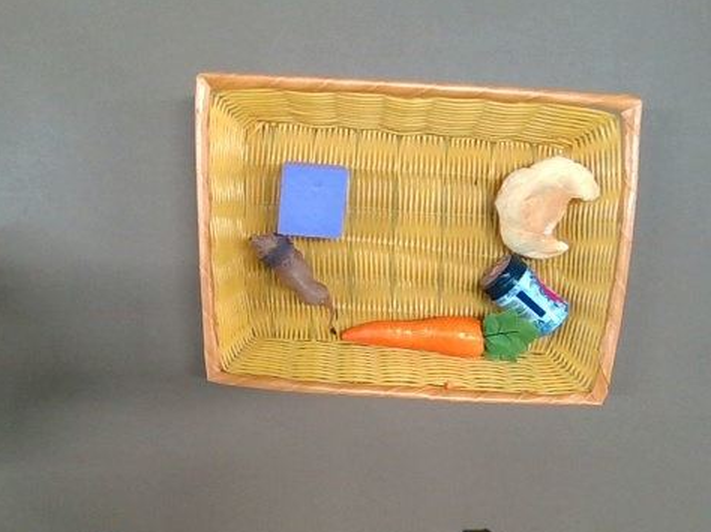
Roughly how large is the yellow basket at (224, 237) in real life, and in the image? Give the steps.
Actual size ≈ 39.3 cm
Edge pixels: (199, 229), (629, 252)
Size in the image = √((629 - 199)² + (252 - 229)²) = 431 px
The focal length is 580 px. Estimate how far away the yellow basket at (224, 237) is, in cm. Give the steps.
Depth = focal length · actual size / size in the image = 580 · 39.3 / 431 = 52.9 cm
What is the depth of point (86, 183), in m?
0.589
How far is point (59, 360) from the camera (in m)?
0.630
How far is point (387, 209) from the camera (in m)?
0.584
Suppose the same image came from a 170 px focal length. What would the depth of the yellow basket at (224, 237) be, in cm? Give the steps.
Depth = focal length · actual size / size in the image = 170 · 39.3 / 431 = 15.5 cm
